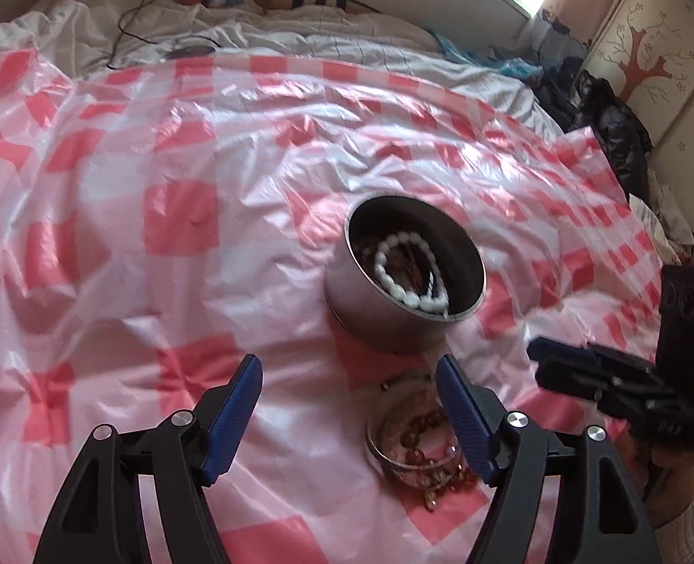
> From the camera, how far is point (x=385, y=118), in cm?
~36.6 cm.
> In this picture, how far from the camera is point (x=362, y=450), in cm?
~14.5 cm.
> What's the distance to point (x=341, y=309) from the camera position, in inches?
~7.2 in.
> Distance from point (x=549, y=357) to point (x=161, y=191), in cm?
~25.8 cm.
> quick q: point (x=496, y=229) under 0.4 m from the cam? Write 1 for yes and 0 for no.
1
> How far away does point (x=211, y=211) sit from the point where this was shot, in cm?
~18.3 cm.
